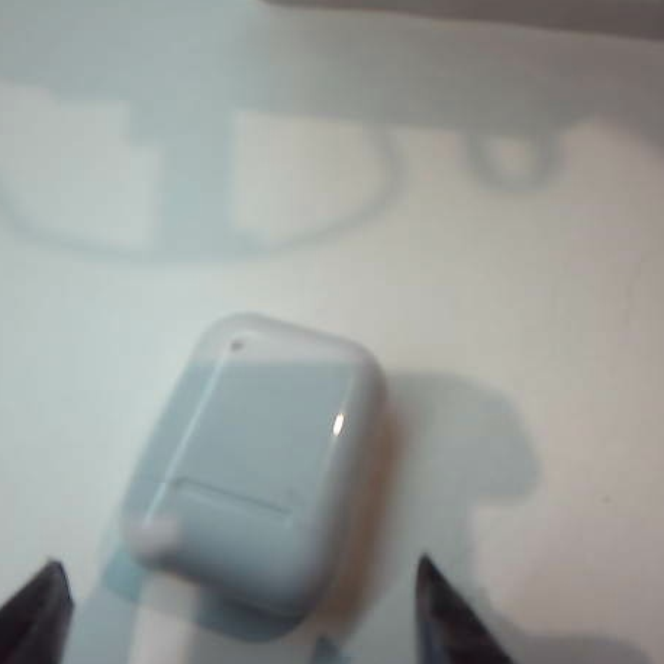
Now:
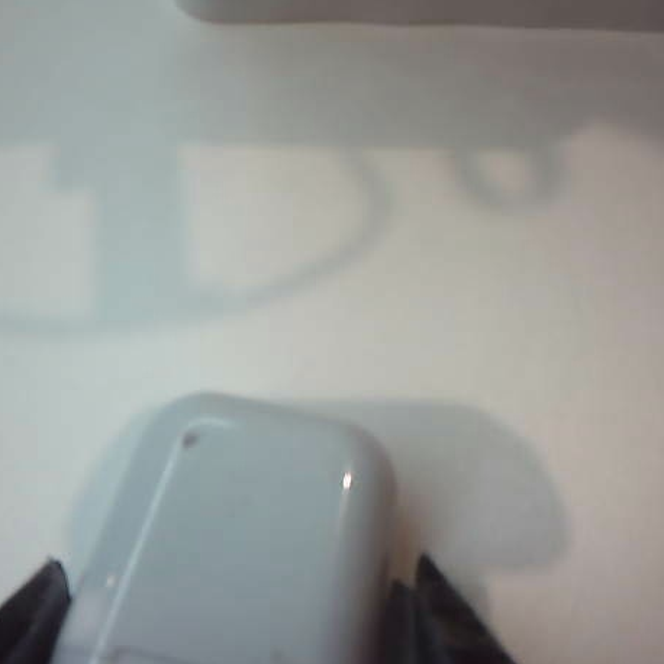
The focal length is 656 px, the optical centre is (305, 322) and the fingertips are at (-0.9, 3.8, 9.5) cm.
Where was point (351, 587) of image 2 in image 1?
[349, 460]
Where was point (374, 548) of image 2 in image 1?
[367, 431]
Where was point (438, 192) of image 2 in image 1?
[449, 170]
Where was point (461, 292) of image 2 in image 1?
[458, 257]
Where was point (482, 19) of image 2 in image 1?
[506, 18]
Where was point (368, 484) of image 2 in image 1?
[366, 387]
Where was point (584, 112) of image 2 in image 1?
[586, 110]
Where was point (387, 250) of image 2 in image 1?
[400, 216]
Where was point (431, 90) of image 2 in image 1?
[453, 80]
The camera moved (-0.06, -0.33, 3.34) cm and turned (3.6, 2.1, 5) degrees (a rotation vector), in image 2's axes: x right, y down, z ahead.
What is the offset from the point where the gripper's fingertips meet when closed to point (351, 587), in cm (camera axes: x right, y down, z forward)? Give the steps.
Match in image 1: (349, 460)
Lens distortion: small
Corrected for the turn = (349, 460) rotated by (-3.6, -2.1, -5) degrees = (339, 500)
Shift in y = 500 − 587 = -87 px
Pixels from centre = 500 − 322 = 178 px
Depth = (focal length × move down − pixels from centre × move ahead) ÷ shift = (656 × (-0.33) − 178 × 3.34) ÷ (-87) = (-216.48 − 594.52) ÷ (-87) = -811 ÷ (-87) = 9.3 cm
Right of the camera = (x − centre x) × depth ÷ focal length = (351 − 305) × 9.3 ÷ 656 = 0.7 cm
Down from the camera = (y − centre y) × depth ÷ focal length = (587 − 322) × 9.3 ÷ 656 = 3.8 cm
From the fingertips = (right, down, depth) − fingertips = (0.7, 3.8, 9.3) − (-0.9, 3.8, 9.5) = (1.6, 0.0, -0.2) cm
Would the fingertips close on that exact spot? yes
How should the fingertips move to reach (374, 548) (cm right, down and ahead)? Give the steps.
Match in image 1: (367, 431)
Lens distortion: small
Corrected for the turn = (367, 431) rotated by (-3.6, -2.1, -5) degrees = (355, 469)
Shift in y = 469 − 548 = -79 px
Pixels from centre = 469 − 322 = 147 px
Depth = (focal length × move down − pixels from centre × move ahead) ÷ shift = (656 × (-0.33) − 147 × 3.34) ÷ (-79) = (-216.48 − 490.98) ÷ (-79) = -707.46 ÷ (-79) = 9.0 cm
Right of the camera = (x − centre x) × depth ÷ focal length = (374 − 305) × 9.0 ÷ 656 = 0.9 cm
Down from the camera = (y − centre y) × depth ÷ focal length = (548 − 322) × 9.0 ÷ 656 = 3.1 cm
From the fingertips = (right, down, depth) − fingertips = (0.9, 3.1, 9.0) − (-0.9, 3.8, 9.5) = (1.8, -0.7, -0.5) cm
Would the fingertips close on that exact spot? yes
